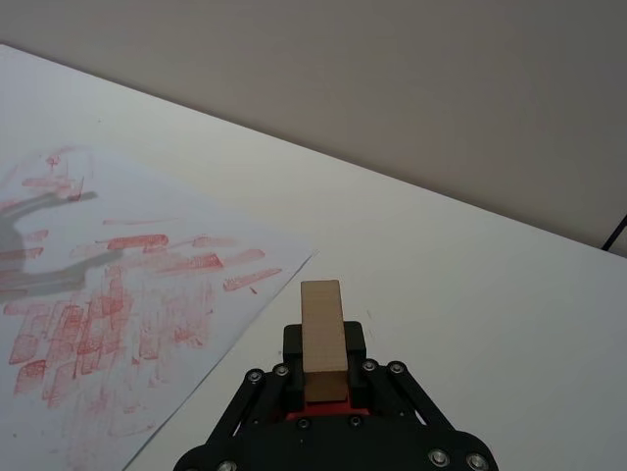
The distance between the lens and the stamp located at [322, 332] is 155 mm.
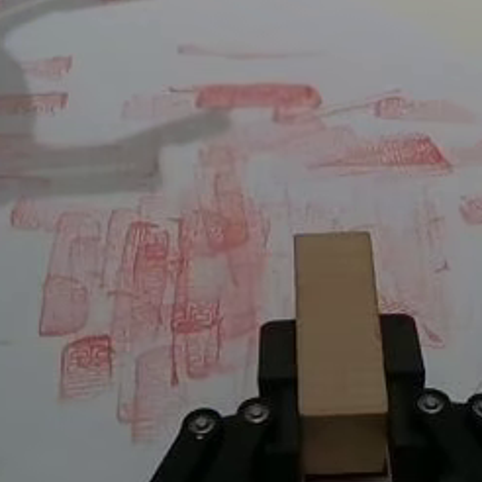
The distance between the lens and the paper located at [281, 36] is 282 mm.
